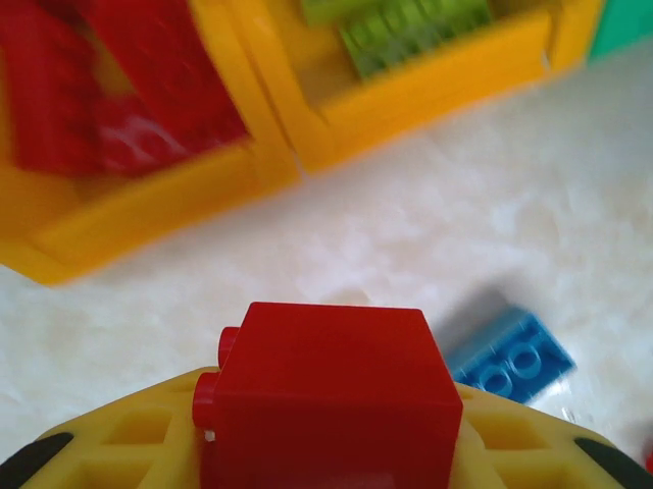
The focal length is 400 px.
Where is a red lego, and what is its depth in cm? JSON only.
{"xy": [330, 396], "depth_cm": 5.8}
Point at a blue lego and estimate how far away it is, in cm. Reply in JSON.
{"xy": [513, 357], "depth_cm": 17.4}
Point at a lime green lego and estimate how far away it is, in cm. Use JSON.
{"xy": [393, 31], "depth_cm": 17.5}
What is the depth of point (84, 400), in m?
0.206
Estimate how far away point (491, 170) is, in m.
0.192
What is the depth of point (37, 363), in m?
0.206
